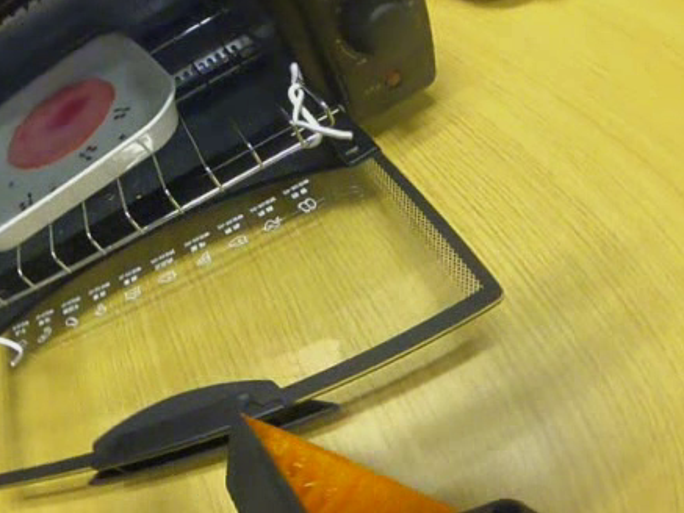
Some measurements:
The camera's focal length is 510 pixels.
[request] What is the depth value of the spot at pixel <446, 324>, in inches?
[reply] 7.6 inches
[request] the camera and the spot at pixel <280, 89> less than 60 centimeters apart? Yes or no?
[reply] yes
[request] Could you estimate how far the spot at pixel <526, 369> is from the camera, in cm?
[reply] 21.2 centimeters
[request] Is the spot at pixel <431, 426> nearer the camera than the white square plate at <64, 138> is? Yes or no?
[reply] yes
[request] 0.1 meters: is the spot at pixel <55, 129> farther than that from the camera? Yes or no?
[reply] yes
